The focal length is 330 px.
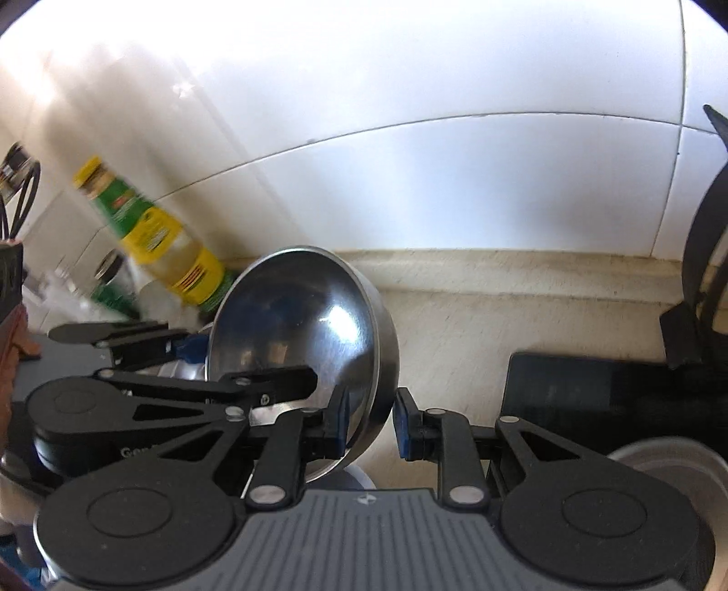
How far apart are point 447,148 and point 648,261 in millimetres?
188

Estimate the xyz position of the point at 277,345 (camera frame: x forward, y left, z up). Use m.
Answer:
(0.185, 0.049, -0.018)

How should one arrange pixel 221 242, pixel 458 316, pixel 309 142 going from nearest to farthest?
pixel 309 142, pixel 458 316, pixel 221 242

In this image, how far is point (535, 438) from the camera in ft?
0.248

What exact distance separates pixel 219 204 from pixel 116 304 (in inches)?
11.74

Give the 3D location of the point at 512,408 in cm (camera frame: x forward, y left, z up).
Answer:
(22.8, -10.8, -7.0)

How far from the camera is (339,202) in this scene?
278 millimetres

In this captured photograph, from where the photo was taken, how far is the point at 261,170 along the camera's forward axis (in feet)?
0.875

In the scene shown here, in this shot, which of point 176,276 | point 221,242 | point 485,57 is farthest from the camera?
point 221,242

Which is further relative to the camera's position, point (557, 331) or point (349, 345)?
point (557, 331)

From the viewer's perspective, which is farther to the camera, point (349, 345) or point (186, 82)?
point (186, 82)

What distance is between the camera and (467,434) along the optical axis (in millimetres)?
83

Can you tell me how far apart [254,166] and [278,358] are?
17.8cm

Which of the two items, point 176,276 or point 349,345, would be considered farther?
point 176,276

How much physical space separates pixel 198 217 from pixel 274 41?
0.251m

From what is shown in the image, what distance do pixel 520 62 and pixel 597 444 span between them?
24.8 cm

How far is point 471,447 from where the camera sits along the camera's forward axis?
0.076m

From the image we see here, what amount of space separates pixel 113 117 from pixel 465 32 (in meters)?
0.335

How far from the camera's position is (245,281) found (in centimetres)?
16.0

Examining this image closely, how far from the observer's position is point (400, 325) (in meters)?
0.313

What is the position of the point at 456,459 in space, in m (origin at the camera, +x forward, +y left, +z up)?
(0.071, -0.021, -0.033)

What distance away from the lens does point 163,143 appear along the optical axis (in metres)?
0.259

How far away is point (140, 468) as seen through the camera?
0.052 metres
